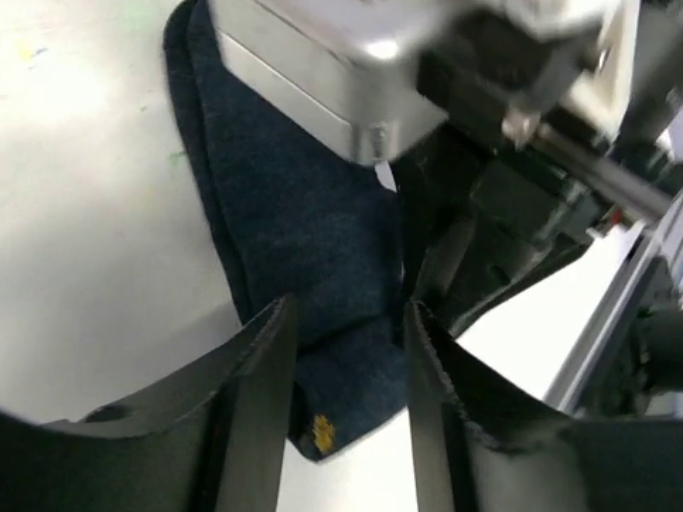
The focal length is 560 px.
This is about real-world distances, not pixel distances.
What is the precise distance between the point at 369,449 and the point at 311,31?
0.631ft

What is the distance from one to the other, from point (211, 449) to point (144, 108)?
0.135 m

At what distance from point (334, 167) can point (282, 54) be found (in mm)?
135

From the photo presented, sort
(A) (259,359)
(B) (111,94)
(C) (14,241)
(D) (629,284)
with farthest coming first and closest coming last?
(D) (629,284)
(B) (111,94)
(C) (14,241)
(A) (259,359)

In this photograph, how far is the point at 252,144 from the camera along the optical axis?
198 millimetres

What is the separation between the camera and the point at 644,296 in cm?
43.0

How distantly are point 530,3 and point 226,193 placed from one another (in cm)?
13.8

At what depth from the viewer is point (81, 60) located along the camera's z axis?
0.167 m

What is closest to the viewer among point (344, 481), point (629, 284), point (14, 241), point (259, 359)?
point (259, 359)

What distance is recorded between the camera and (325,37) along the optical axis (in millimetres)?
73

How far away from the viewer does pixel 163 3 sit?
0.611ft

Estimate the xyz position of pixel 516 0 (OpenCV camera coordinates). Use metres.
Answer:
(0.022, -0.032, 0.067)

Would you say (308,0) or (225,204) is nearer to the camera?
(308,0)

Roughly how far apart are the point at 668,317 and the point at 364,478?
296 mm

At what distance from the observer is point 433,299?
7.74 inches

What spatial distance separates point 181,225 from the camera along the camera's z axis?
7.25 inches

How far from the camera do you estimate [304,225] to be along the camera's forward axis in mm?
204

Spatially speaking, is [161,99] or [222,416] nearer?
[222,416]

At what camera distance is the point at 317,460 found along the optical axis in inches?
7.38

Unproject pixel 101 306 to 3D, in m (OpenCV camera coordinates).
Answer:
(-0.070, 0.015, 0.165)

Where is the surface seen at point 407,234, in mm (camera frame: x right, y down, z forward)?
(22, -7, 185)

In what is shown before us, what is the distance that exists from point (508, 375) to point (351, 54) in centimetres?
27.0

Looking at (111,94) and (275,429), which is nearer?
(275,429)
